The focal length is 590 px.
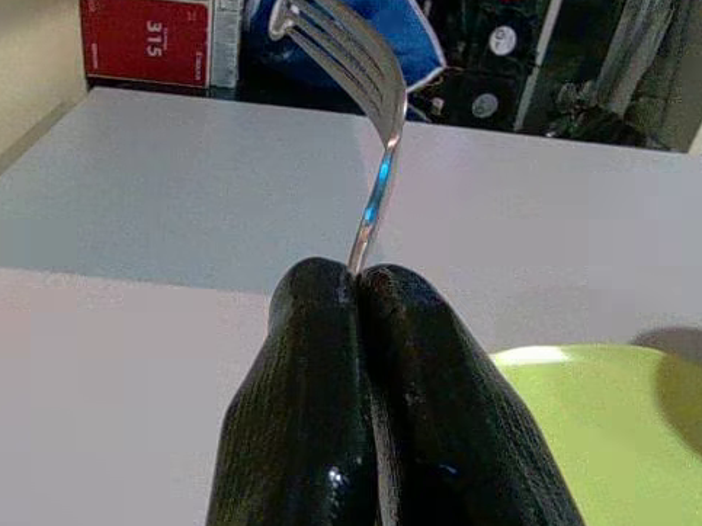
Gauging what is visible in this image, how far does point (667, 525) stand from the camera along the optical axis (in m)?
0.252

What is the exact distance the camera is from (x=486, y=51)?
0.963m

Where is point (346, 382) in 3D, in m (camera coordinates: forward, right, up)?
(0.067, -0.001, -0.013)

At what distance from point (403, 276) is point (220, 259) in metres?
0.300

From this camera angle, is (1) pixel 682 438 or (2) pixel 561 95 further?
(2) pixel 561 95

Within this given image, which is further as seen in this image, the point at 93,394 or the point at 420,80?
the point at 420,80

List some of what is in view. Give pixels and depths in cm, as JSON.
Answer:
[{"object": "fork", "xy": [355, 83], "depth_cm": 11.9}]

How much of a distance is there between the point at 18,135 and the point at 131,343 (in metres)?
0.348

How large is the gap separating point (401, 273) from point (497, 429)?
0.033 metres

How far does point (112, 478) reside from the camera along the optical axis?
231mm

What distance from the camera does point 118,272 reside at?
1.146 ft

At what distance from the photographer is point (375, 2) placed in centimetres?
76.1

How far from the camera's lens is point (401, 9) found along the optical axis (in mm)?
776

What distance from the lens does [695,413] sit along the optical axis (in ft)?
1.003

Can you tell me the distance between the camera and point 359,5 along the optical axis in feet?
2.468

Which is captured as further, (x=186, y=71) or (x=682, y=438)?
(x=186, y=71)

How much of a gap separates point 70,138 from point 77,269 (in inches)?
8.54

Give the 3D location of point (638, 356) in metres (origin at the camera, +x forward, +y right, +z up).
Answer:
(0.328, 0.153, -0.050)
